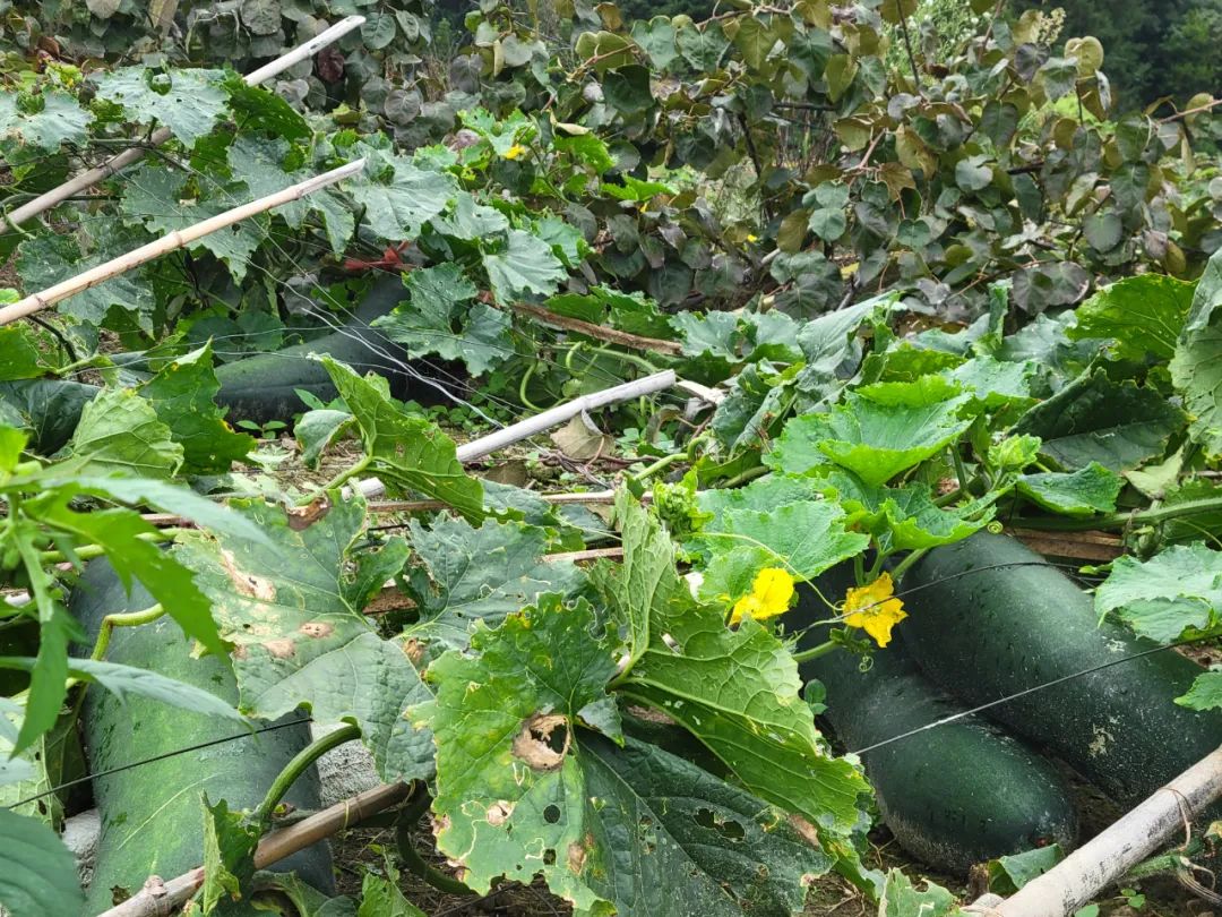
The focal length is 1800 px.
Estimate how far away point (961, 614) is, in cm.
215.8
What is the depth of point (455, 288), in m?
3.12
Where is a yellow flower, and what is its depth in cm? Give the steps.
Location: (875, 609)
Opposite edges: (866, 585), (887, 643)
Size in the image = sqrt((887 - 866)^2 + (643 - 585)^2) = 62 px
Actual size: about 6.5 cm
Distance from the camera = focal length * actual size / size in the image = 1800 * 6.5 / 62 = 188.7 cm
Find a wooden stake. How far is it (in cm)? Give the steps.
Location: (599, 331)
Opposite edges: (513, 307), (681, 352)
Size in the image = sqrt((681 - 513)^2 + (352 - 307)^2) = 174 px
Actual size: about 30.6 cm
Distance from the camera = focal length * actual size / size in the image = 1800 * 30.6 / 174 = 316.6 cm
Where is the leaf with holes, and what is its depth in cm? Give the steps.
Location: (315, 626)
Opposite edges: (233, 502), (422, 776)
Size in the image = sqrt((422 - 233)^2 + (776 - 502)^2) = 333 px
Actual size: about 30.0 cm
Distance from the camera = focal length * actual size / size in the image = 1800 * 30.0 / 333 = 162.2 cm
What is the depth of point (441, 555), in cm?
173.6
